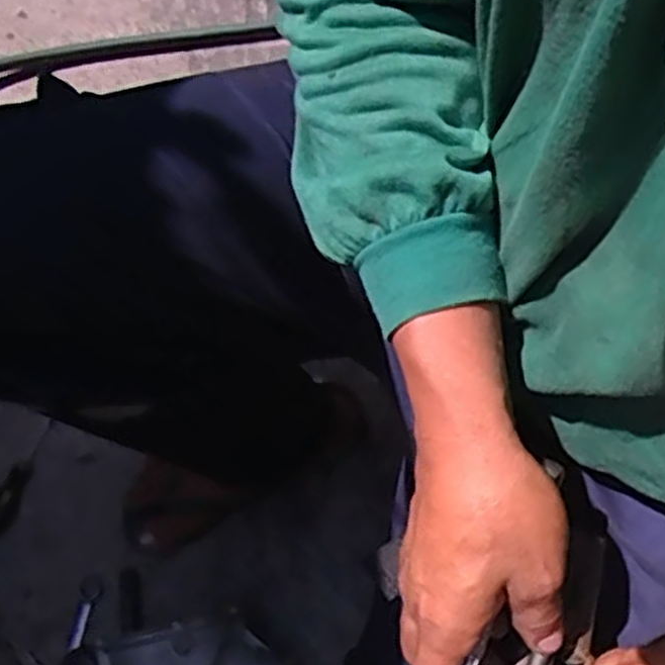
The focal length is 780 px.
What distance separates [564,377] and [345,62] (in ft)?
0.545

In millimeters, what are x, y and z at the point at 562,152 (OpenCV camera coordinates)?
(76, -60, 259)

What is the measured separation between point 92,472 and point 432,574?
1.909ft

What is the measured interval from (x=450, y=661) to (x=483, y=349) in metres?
0.142

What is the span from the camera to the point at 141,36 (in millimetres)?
1116

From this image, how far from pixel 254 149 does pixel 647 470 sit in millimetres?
255

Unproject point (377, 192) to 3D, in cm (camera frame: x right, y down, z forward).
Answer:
(1.9, -5.9, 33.3)

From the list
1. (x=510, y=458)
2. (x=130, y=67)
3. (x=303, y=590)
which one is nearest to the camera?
(x=510, y=458)

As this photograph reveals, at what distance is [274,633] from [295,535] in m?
0.094

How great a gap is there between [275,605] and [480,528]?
0.472m

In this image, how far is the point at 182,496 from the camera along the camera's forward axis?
0.757 m

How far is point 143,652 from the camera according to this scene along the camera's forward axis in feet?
1.994

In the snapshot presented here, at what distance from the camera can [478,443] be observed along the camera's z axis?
32.3 centimetres

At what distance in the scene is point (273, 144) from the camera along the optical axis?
397 mm

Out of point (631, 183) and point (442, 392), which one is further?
point (442, 392)

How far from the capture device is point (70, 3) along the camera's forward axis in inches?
46.71

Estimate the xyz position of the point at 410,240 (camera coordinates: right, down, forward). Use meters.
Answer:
(0.034, -0.040, 0.335)

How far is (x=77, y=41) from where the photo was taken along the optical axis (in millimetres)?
1113

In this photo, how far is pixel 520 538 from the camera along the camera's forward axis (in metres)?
0.322

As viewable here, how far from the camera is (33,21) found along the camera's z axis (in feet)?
3.879

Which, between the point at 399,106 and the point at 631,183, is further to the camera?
the point at 399,106

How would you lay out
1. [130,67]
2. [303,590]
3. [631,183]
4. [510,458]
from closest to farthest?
[631,183], [510,458], [303,590], [130,67]

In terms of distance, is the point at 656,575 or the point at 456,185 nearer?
the point at 456,185
